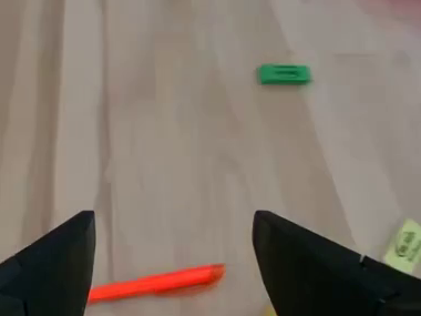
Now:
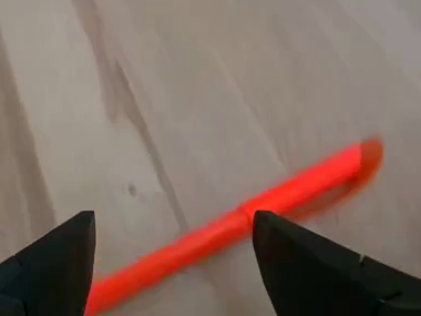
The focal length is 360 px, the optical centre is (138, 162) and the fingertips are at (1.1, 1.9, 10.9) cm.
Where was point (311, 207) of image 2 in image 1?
[179, 292]
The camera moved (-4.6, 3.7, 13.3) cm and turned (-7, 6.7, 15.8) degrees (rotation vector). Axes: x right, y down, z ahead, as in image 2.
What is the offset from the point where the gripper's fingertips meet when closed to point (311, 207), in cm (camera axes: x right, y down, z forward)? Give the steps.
Match in image 1: (179, 292)
Lens distortion: small
Corrected for the turn = (179, 292) rotated by (7, -6.7, -15.8) degrees = (163, 234)
Parallax in x = 163 - 311 = -148 px
Pixels from centre = 163 - 138 = 25 px
Depth = (focal length × move right - pixels from centre × move ahead) / parallax = (360 × (-4.6) - 25 × 13.3) / (-148) = (-1656 - 332.5) / (-148) = -1988.5 / (-148) = 13.4 cm
Right of the camera = (x - centre x) × depth / focal length = (311 - 138) × 13.4 / 360 = 6.4 cm
Down from the camera = (y - centre y) × depth / focal length = (207 - 162) × 13.4 / 360 = 1.7 cm
From the fingertips = (right, down, depth) - fingertips = (6.4, 1.7, 13.4) - (1.1, 1.9, 10.9) = (5.3, -0.2, 2.5) cm
Is that point where the fingertips would close? no
